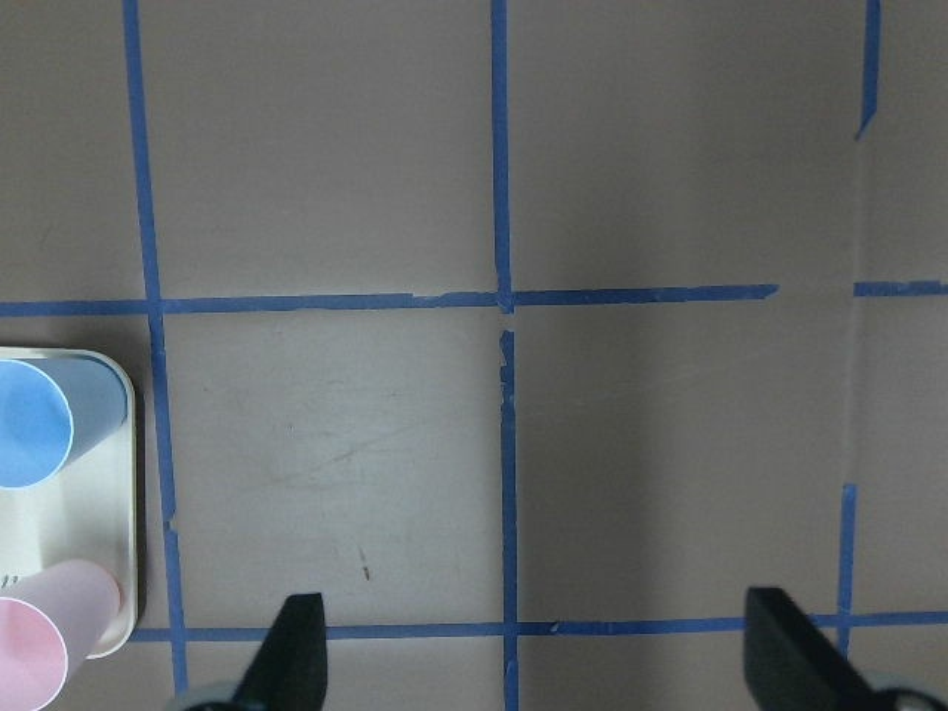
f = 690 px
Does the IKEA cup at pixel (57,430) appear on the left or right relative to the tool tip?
Left
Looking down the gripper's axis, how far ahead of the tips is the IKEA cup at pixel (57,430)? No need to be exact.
About 304 millimeters
